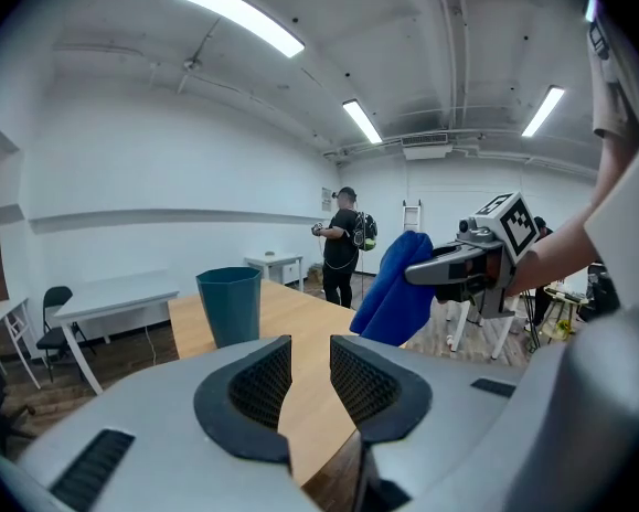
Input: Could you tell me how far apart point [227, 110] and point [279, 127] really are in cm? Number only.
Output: 106
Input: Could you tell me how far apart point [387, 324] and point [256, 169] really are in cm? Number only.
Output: 300
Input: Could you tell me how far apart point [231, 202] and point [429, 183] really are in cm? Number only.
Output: 410
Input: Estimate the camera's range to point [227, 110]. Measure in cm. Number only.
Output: 188
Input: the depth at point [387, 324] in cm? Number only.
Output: 20
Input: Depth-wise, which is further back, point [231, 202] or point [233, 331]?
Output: point [231, 202]
